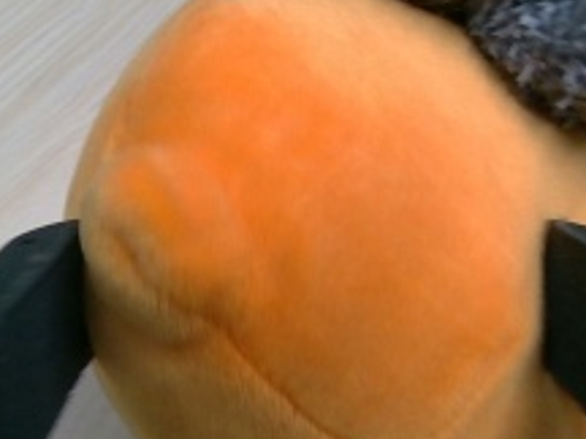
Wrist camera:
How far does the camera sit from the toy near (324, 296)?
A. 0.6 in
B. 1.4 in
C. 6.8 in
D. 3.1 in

D. 3.1 in

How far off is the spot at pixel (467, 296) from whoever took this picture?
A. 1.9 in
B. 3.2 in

B. 3.2 in

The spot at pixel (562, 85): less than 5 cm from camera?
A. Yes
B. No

B. No

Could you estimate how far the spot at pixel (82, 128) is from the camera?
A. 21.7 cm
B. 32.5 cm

A. 21.7 cm

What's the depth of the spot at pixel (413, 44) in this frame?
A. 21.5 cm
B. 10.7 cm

B. 10.7 cm

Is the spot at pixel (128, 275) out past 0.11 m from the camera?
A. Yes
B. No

B. No

